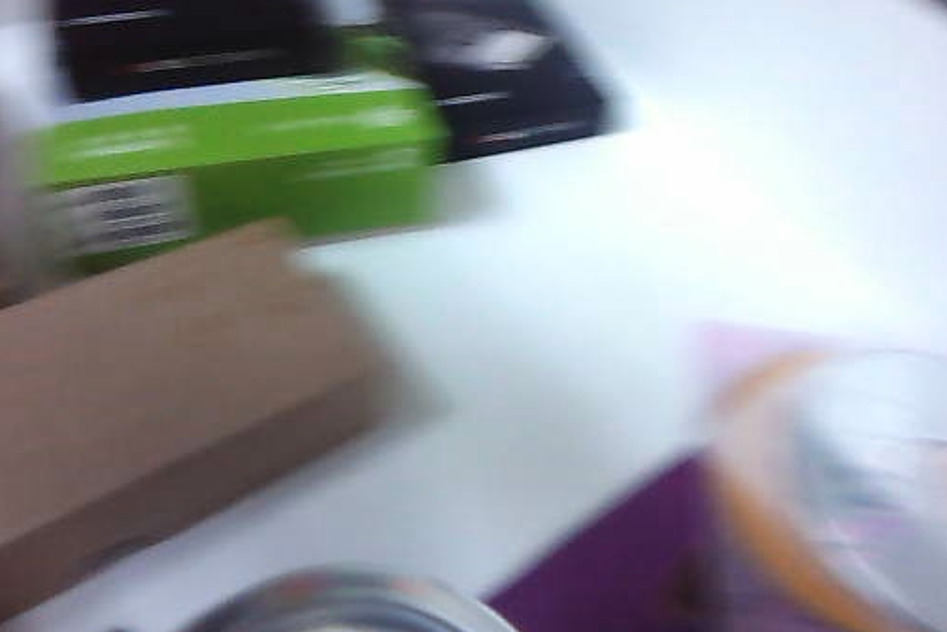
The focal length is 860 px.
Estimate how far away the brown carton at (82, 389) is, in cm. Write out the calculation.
Physical size ≈ 8.5 cm
Edge pixels: (35, 299), (159, 538)
Size in pixels = √((159 - 35)² + (538 - 299)²) = 269 px
Depth = focal length × physical size / size in pixels = 860 × 8.5 / 269 = 27.2 cm
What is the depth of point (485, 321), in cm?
33.0
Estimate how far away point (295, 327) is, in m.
0.278
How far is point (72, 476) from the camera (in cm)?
23.4
